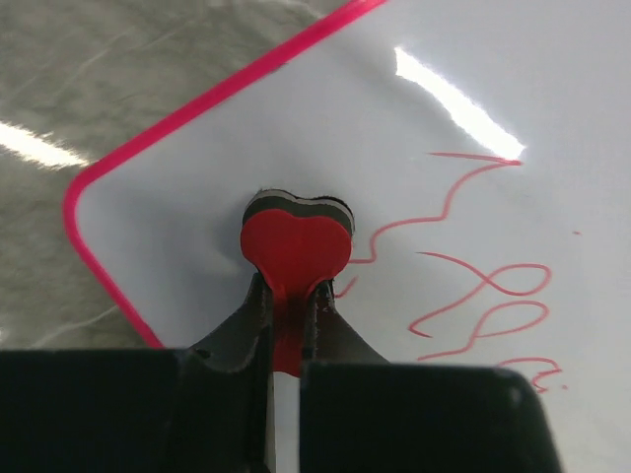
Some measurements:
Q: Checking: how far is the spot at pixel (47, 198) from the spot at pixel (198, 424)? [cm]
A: 16.0
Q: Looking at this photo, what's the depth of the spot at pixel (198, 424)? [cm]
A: 4.0
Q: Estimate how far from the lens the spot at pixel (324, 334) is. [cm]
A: 9.3
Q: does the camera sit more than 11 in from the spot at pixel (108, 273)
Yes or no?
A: no
